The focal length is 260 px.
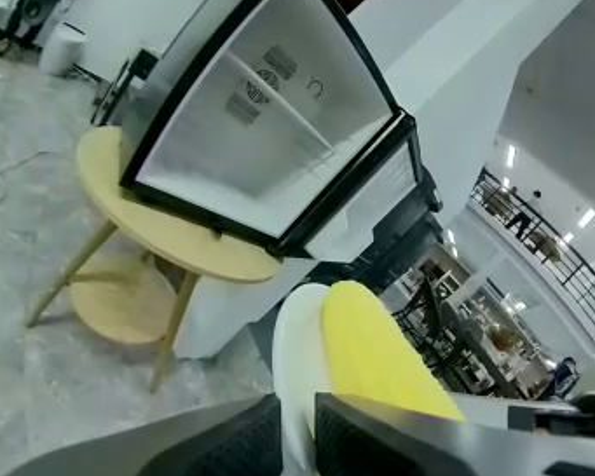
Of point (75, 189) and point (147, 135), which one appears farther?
point (75, 189)

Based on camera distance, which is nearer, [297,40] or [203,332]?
[297,40]

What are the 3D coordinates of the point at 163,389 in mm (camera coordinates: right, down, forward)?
(-526, 581, 851)

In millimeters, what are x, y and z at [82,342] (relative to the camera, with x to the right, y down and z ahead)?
(-781, 361, 746)

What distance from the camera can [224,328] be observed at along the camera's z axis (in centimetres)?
102.2

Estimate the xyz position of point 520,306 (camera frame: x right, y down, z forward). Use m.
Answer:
(4.781, 1.327, 4.532)

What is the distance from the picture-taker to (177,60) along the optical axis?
1.339 ft

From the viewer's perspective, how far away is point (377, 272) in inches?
78.49

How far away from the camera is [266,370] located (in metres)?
0.953

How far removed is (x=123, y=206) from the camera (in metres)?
0.407

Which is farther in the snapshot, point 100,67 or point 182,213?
point 100,67

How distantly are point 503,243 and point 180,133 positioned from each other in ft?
21.772

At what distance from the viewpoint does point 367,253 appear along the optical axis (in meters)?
1.462

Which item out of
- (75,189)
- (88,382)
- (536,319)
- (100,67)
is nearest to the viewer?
(88,382)

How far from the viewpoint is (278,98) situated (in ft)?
1.568

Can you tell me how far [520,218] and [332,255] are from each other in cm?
636.6

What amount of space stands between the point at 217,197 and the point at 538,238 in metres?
6.779

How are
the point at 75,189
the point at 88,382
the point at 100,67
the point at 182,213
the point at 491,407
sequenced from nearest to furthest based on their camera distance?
the point at 491,407 < the point at 182,213 < the point at 88,382 < the point at 75,189 < the point at 100,67

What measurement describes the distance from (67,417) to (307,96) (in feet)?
3.868

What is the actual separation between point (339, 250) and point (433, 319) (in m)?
1.216

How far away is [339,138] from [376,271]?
1483 millimetres

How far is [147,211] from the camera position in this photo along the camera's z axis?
448mm

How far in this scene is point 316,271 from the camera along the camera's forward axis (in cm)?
133.9
